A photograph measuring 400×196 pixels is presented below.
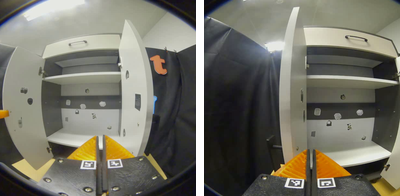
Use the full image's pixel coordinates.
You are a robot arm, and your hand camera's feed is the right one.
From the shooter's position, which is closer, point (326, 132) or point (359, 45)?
point (359, 45)

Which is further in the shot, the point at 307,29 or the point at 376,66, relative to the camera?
the point at 376,66

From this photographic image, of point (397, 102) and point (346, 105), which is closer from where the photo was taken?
point (397, 102)

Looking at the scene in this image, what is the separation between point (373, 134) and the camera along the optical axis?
1.801 ft

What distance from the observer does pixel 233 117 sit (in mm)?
522

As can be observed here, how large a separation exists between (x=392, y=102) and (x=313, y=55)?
0.504m

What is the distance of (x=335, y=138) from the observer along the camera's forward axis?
60.3cm

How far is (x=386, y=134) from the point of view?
0.404m

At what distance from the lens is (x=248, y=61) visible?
651 millimetres

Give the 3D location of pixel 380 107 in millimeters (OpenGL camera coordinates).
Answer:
(482, -60, -502)

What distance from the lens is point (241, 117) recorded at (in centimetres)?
58.4

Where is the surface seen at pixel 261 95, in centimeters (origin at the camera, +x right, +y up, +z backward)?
(-33.2, 2.2, -81.2)

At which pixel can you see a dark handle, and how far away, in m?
(356, 37), 0.337 m

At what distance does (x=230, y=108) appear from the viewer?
50.2 centimetres

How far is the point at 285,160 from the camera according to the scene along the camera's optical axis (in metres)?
0.118

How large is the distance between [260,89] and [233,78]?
0.289 metres

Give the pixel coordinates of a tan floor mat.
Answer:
(396, 190)

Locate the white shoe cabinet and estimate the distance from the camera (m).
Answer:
(351, 81), 0.390 m

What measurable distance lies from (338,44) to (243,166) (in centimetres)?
97.8

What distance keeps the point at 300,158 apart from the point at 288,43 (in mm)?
176
